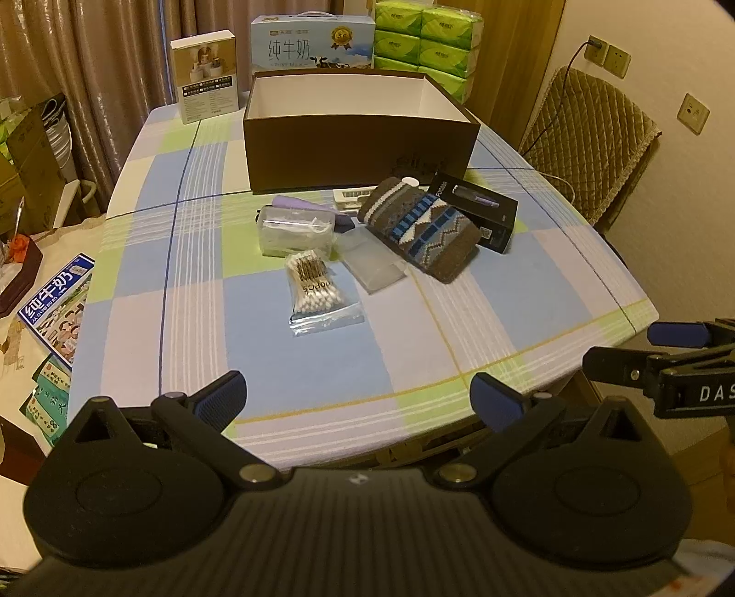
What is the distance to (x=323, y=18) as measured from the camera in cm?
57.1

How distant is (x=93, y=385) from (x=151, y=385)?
75mm

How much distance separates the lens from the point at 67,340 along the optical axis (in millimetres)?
441

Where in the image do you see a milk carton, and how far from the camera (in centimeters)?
(317, 46), 60.5 centimeters

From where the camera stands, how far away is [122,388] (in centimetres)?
27.2

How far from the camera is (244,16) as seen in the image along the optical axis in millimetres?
1063

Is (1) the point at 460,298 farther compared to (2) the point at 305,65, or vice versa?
(2) the point at 305,65

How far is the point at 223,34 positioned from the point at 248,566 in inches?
31.82

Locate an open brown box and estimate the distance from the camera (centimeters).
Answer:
[359, 139], 44.0 centimeters

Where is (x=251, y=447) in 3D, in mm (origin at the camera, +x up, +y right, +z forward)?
(-131, -92, 260)

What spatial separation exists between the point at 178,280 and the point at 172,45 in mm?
522

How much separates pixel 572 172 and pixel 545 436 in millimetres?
1114

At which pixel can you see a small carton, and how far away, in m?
(206, 76), 0.550 m

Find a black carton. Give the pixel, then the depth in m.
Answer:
[477,211], 0.422 m

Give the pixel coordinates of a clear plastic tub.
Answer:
[294,229]

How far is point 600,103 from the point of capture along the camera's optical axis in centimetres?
71.9

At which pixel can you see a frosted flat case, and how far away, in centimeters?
[375, 264], 39.2 centimeters

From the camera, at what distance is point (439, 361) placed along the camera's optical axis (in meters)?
0.33

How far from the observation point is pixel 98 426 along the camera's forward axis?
69 mm

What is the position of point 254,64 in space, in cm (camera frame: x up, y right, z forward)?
(51.2, -23.5, 61.5)

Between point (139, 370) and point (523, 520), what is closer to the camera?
point (523, 520)

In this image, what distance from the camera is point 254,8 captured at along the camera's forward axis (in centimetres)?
103.6

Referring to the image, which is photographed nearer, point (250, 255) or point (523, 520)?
point (523, 520)
